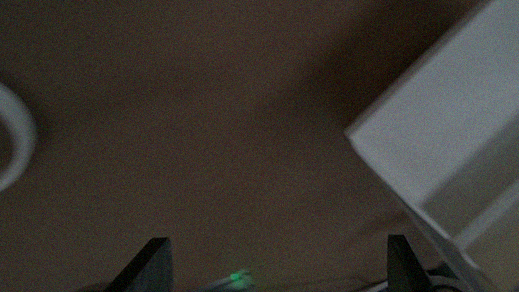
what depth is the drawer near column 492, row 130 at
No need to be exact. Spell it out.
seventeen inches
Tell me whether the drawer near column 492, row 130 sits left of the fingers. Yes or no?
no
